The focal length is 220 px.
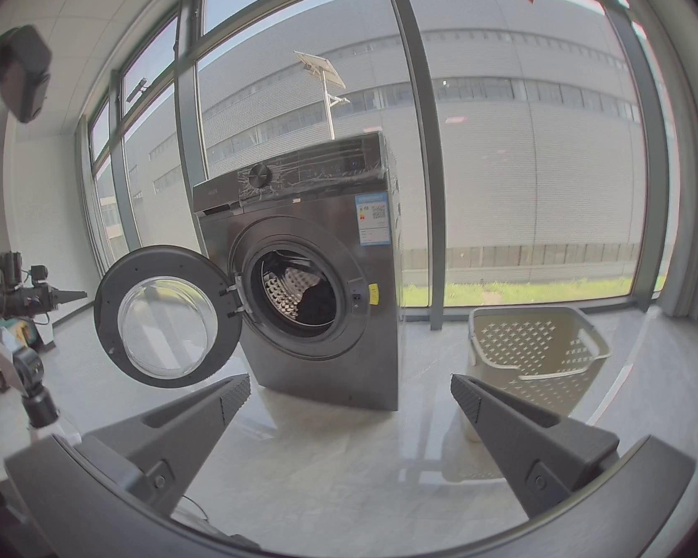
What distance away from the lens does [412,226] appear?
1015 millimetres

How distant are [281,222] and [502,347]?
0.763m

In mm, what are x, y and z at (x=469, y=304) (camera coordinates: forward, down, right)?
(1091, 146, 656)

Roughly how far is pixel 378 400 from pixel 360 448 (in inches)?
6.50

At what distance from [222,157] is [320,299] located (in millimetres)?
1203

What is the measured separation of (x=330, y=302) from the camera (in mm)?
709

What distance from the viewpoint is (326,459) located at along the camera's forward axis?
1.791 feet

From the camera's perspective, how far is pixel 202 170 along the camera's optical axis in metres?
1.202

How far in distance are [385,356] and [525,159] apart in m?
1.024

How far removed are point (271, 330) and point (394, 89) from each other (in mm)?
1167

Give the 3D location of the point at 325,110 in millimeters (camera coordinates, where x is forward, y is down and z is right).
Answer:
(912, -854, -119)

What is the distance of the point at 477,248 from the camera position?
967mm

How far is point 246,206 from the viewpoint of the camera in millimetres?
502

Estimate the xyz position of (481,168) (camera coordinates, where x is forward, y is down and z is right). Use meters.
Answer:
(0.790, -0.480, 0.586)

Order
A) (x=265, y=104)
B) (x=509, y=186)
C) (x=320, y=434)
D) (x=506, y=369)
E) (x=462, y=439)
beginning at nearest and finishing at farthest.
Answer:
(x=506, y=369)
(x=462, y=439)
(x=320, y=434)
(x=509, y=186)
(x=265, y=104)

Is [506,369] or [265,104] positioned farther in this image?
[265,104]

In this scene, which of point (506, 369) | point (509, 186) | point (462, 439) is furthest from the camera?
point (509, 186)

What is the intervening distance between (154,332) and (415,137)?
1247 millimetres

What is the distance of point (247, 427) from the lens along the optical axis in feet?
2.162

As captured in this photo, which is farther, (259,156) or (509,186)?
(259,156)

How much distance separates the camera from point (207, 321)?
0.571m

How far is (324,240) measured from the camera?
49.1 centimetres
